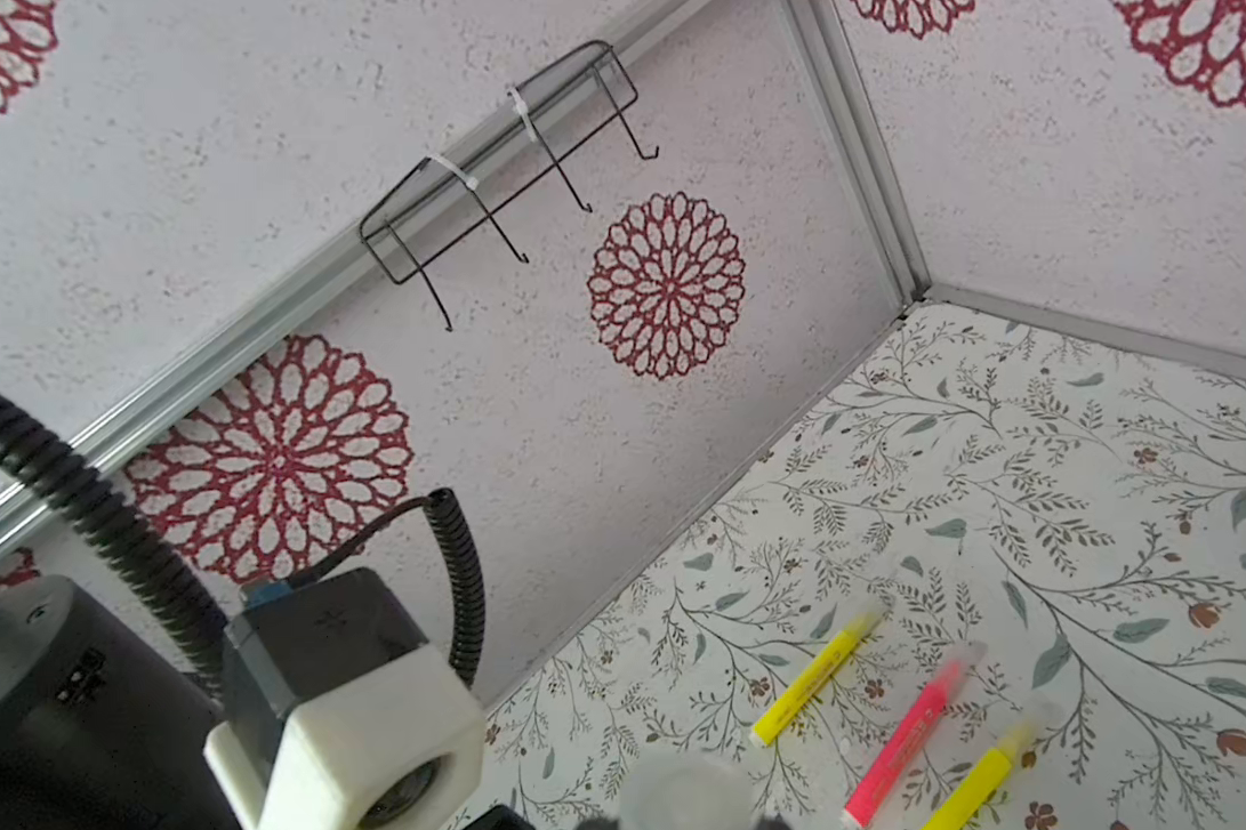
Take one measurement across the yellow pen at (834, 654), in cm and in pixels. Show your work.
Physical size ≈ 13.1 cm
Edges: (756, 741), (882, 602)
Size in pixels = √((882 − 756)² + (741 − 602)²) = 188 px
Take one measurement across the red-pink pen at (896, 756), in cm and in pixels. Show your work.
Physical size ≈ 13.6 cm
Edges: (851, 825), (972, 642)
Size in pixels = √((972 − 851)² + (825 − 642)²) = 219 px
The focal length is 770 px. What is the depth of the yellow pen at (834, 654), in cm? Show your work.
Distance from the camera = focal length × physical size / size in pixels = 770 × 13.1 / 188 = 53.7 cm
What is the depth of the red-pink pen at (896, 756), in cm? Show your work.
Distance from the camera = focal length × physical size / size in pixels = 770 × 13.6 / 219 = 47.8 cm
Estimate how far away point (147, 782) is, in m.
0.201
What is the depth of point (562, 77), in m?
0.620
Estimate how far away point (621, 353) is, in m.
0.747
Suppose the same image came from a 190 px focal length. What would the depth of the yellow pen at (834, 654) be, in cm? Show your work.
Distance from the camera = focal length × physical size / size in pixels = 190 × 13.1 / 188 = 13.2 cm
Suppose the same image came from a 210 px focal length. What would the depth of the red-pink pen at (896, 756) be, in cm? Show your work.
Distance from the camera = focal length × physical size / size in pixels = 210 × 13.6 / 219 = 13.0 cm
